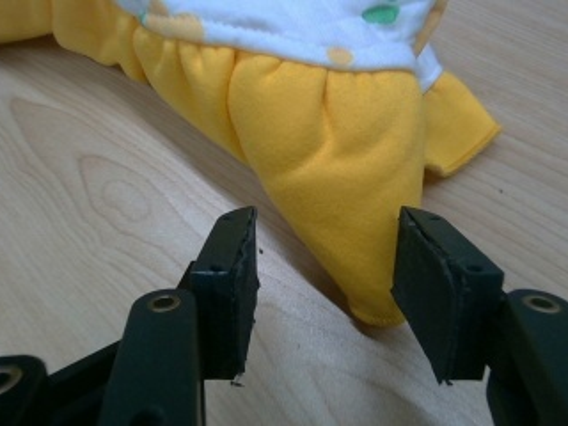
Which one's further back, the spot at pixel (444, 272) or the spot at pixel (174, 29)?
The farther one is the spot at pixel (174, 29).
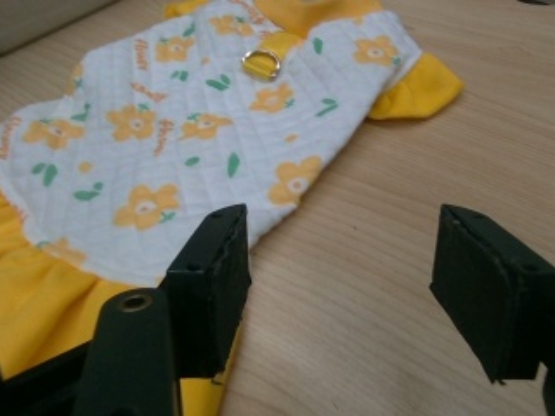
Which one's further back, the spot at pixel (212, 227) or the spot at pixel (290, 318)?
The farther one is the spot at pixel (290, 318).
